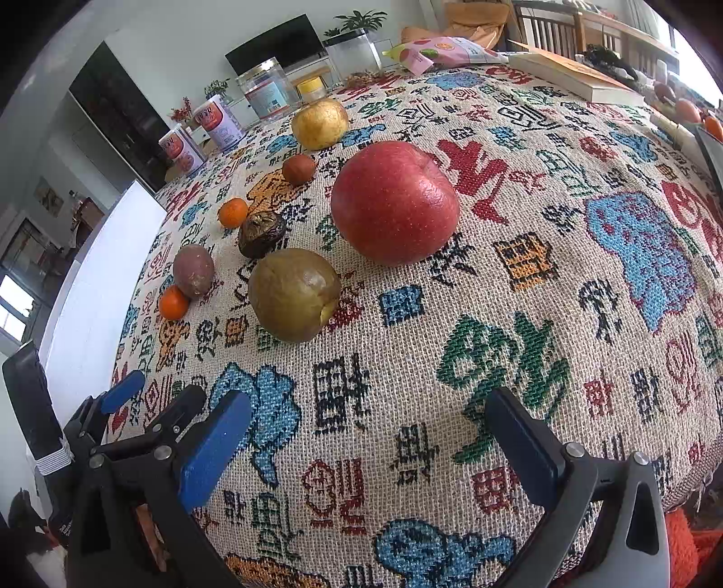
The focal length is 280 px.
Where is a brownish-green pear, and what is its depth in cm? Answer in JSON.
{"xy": [294, 294], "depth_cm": 12.4}
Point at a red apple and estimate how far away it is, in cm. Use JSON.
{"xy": [393, 201], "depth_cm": 11.4}
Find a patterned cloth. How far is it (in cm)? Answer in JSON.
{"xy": [497, 362], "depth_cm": 11.5}
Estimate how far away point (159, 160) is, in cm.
224.6
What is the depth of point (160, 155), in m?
2.201
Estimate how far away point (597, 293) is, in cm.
10.9
